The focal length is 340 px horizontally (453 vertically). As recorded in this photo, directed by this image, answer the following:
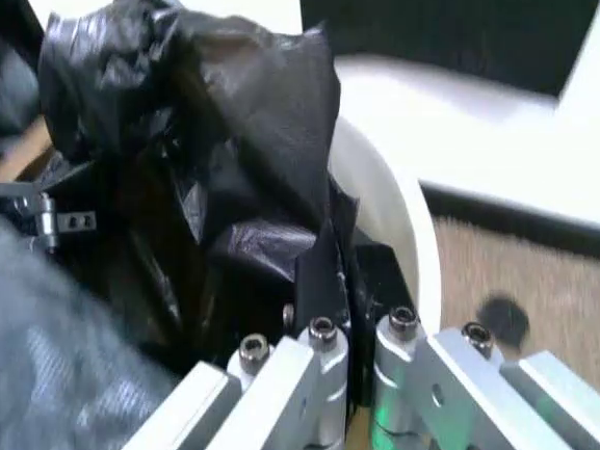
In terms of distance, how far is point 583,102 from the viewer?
0.40 m

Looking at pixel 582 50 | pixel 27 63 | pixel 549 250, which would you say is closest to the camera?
pixel 582 50

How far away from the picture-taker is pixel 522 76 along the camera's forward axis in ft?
1.21

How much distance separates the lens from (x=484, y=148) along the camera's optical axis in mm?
476

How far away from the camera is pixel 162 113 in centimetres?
15.7

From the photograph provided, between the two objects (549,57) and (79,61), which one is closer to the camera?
(79,61)

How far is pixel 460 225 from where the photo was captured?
1.836 feet

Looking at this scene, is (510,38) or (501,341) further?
(501,341)

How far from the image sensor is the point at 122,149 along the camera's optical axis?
161mm

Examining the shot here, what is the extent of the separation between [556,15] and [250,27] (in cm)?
34.3

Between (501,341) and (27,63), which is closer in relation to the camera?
(501,341)

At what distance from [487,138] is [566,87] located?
11.4 cm

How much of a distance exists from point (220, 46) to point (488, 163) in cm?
46.2

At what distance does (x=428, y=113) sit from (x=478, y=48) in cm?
11.0

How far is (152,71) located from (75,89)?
4.7 centimetres

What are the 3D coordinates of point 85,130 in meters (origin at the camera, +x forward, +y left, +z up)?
(0.168, 0.106, 0.035)

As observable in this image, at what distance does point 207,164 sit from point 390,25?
1.105 feet

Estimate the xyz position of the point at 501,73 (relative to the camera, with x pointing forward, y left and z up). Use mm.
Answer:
(376, -226, 127)

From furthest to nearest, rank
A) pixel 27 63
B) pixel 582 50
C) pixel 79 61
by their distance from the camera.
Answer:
pixel 27 63, pixel 582 50, pixel 79 61

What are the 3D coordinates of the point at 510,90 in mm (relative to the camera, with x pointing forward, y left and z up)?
(385, -241, 115)

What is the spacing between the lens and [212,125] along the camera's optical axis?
14.2 centimetres

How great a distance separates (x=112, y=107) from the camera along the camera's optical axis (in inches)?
5.99

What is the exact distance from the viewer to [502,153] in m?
0.47
